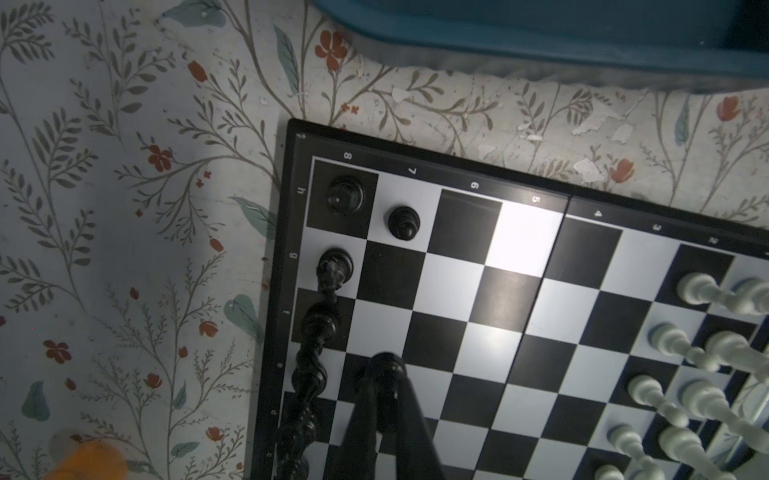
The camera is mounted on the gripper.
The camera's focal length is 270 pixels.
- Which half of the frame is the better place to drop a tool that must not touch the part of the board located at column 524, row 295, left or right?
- Left.
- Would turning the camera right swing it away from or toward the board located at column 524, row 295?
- Toward.
